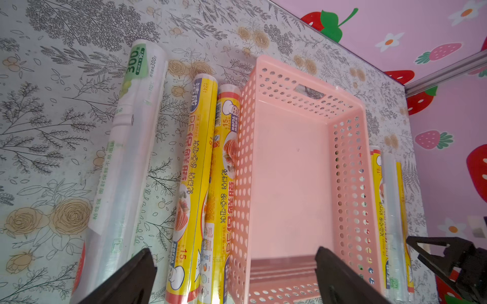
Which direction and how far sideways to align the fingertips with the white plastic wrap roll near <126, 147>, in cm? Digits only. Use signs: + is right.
-12.8

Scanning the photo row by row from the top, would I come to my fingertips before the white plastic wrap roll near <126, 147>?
no

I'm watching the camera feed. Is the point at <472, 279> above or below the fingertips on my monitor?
below

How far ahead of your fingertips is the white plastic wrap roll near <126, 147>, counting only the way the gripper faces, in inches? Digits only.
4.6

